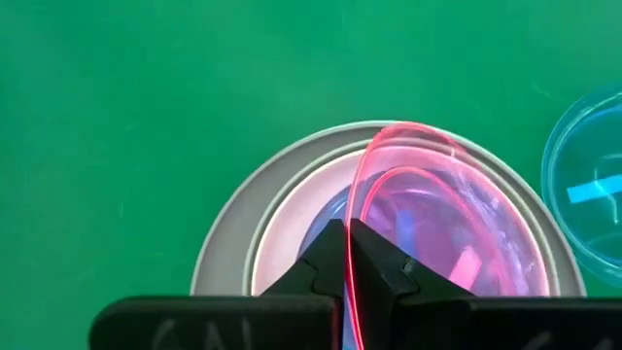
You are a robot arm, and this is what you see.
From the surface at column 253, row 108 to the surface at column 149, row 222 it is 122 mm.
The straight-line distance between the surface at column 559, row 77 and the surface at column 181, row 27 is 311 mm.
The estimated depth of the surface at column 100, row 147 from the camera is 257 mm.
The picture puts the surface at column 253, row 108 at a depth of 255 mm.
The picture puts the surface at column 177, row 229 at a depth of 246 mm.
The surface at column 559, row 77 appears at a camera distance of 247 mm.
